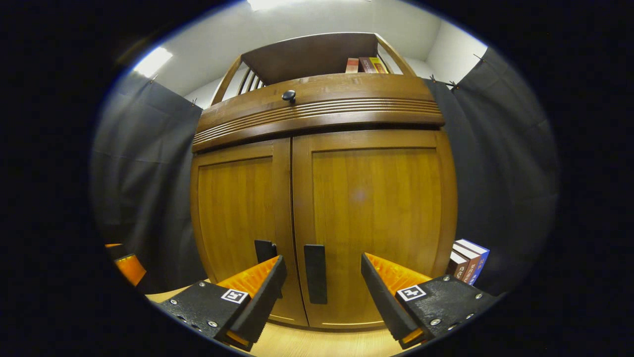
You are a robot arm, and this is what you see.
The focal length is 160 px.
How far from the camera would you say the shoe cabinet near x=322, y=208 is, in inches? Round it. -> 9 inches.
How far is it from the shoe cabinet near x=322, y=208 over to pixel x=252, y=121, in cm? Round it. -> 23 centimeters.
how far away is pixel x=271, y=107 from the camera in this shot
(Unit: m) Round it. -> 0.27 meters.
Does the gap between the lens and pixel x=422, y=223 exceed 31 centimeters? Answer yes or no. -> No.
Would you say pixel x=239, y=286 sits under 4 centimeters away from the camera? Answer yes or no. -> No.
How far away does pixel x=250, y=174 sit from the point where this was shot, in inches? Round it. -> 11 inches.
